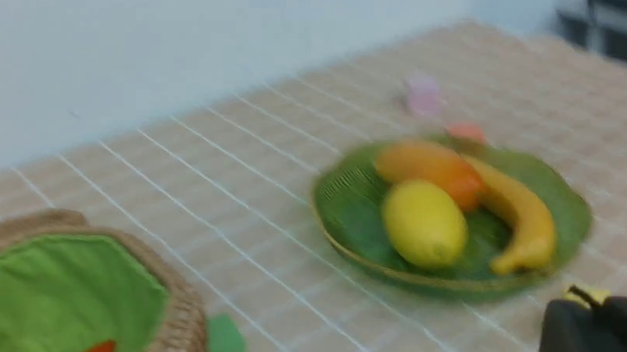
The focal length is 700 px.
* **farther target (pixel [474, 21], pixel [539, 151]):** pixel [474, 21]
* **farther target (pixel [398, 129], pixel [69, 276]):** pixel [398, 129]
* **pixel [596, 138] observed depth:** 86.3 cm
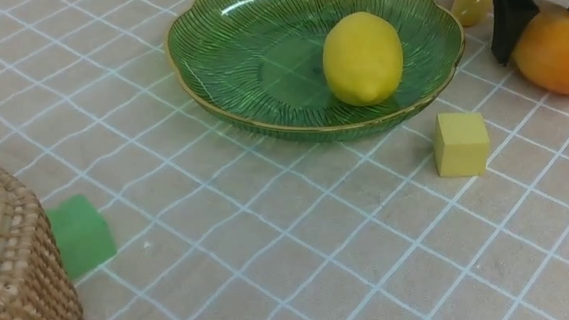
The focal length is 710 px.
* **pixel [89, 318] observed depth:** 46.3 cm
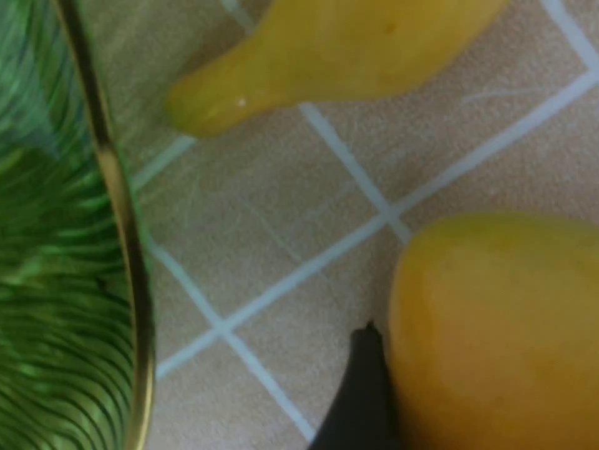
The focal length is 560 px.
* **pixel [9, 40] observed depth:** 11.8 cm
